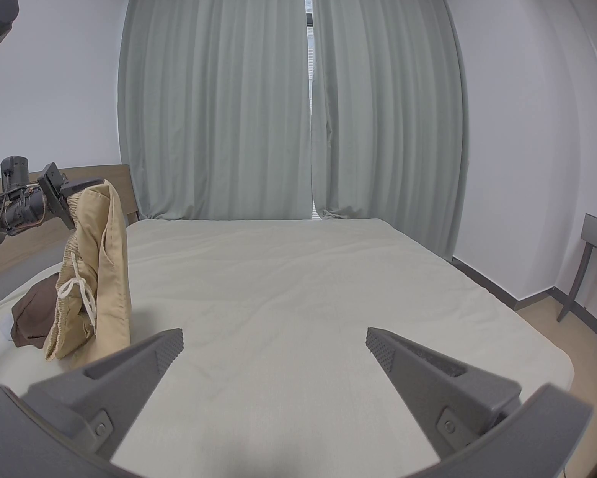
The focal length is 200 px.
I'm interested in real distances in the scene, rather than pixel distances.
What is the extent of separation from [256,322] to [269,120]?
125.9 centimetres

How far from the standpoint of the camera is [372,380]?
1.088ft

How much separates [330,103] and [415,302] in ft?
4.255

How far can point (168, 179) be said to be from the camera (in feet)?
4.214

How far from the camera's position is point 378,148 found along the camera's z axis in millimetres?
1355

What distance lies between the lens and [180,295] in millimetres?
548

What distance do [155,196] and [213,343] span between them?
142.5cm

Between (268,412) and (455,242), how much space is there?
199.5 cm

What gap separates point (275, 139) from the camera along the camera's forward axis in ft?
4.174

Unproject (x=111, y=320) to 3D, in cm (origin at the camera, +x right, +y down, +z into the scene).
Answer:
(-29.7, 13.7, 22.3)

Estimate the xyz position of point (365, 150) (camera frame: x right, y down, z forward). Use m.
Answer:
(0.492, -0.622, 1.327)

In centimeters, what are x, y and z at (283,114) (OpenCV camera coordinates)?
(-8.4, -85.1, 121.6)

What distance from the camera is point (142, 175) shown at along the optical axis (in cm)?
124.4

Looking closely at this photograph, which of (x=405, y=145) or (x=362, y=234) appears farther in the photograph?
(x=405, y=145)

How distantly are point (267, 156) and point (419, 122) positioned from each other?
117.5cm

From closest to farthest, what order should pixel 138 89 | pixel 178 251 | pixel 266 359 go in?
pixel 266 359
pixel 178 251
pixel 138 89

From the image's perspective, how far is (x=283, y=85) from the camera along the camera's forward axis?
45.05 inches

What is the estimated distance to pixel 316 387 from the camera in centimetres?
32.3

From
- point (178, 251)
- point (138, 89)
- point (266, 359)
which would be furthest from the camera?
point (138, 89)

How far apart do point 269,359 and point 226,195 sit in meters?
1.271

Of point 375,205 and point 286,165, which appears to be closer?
point 286,165

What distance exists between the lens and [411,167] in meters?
1.362

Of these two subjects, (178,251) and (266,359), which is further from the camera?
(178,251)
